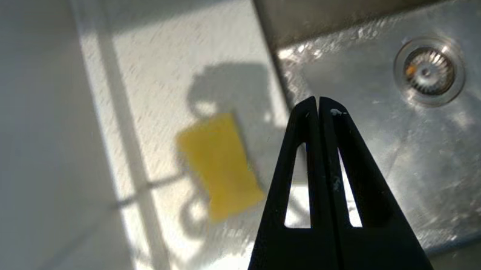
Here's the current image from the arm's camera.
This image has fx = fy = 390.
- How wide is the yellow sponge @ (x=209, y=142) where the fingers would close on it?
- around 5.0 centimeters
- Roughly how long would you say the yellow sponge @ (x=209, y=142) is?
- around 9.6 centimeters
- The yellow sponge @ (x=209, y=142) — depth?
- around 39.0 centimeters
